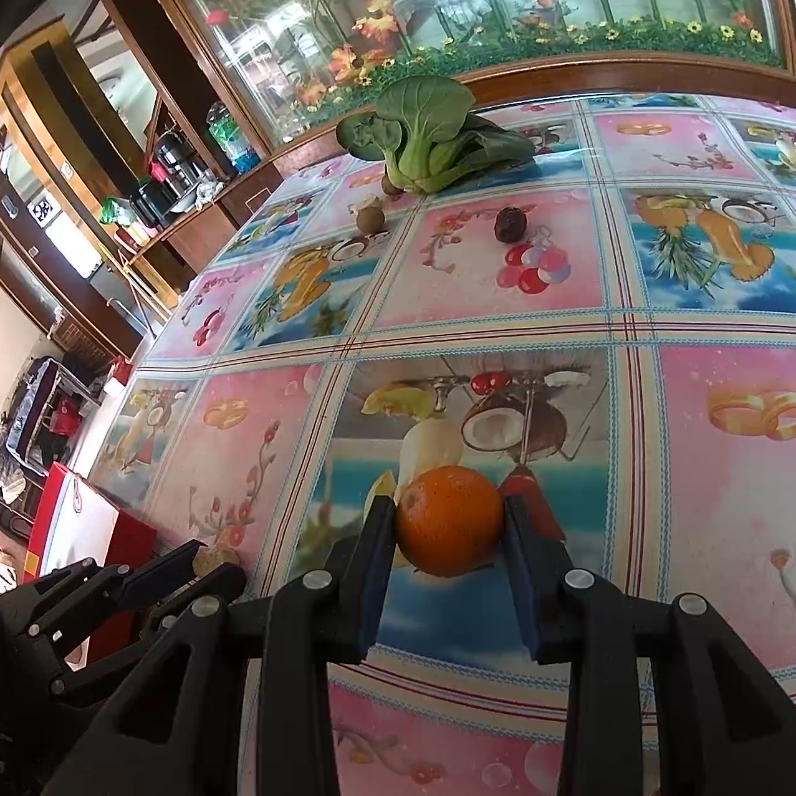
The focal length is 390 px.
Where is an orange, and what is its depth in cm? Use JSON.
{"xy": [450, 515], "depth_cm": 10.2}
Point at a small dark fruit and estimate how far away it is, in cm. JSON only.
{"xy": [509, 225], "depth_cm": 19.3}
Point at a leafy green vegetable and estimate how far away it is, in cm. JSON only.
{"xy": [422, 127], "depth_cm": 22.9}
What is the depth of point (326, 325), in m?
0.218
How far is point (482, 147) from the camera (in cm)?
24.6
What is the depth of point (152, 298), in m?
1.509
